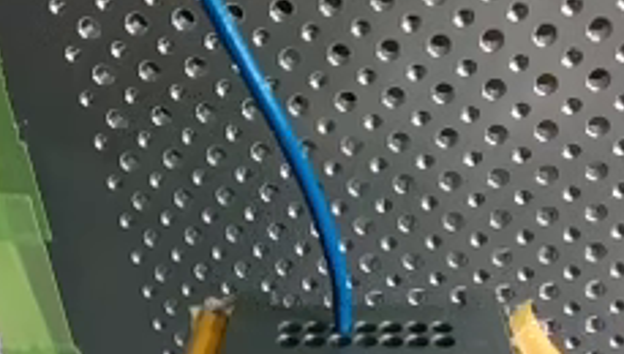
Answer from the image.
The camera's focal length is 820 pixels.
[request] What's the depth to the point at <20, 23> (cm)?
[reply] ~34.5 cm
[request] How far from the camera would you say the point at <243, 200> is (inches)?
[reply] ~14.6 in
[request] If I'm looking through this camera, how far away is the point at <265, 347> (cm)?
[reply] ~11.5 cm
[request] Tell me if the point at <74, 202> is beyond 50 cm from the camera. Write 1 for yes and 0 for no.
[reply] 0
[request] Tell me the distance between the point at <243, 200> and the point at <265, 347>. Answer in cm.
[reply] ~25.6 cm
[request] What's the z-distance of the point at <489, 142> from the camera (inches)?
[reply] ~13.4 in
